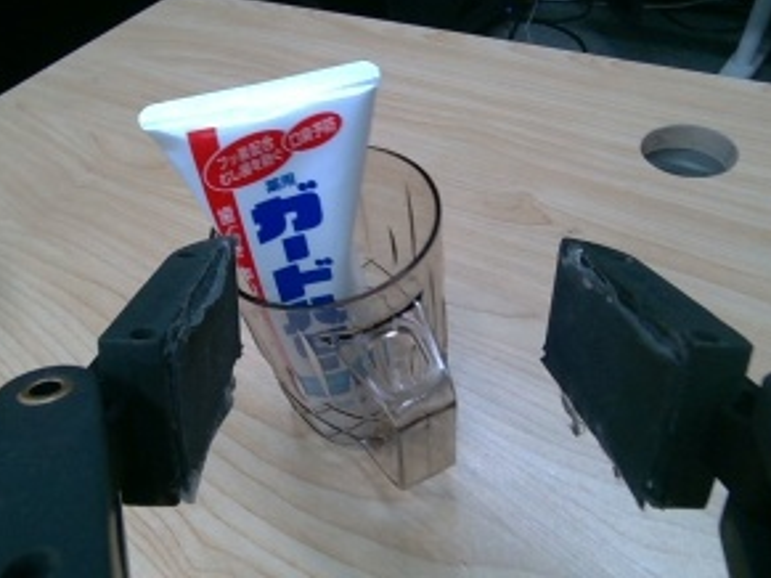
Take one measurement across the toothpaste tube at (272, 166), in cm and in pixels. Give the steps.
Physical span ≈ 6.3 cm
Opposite edges: (256, 86), (302, 304)
Span in pixels = √((302 − 256)² + (304 − 86)²) = 223 px
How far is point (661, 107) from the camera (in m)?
0.359
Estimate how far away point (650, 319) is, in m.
0.076
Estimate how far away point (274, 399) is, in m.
0.263
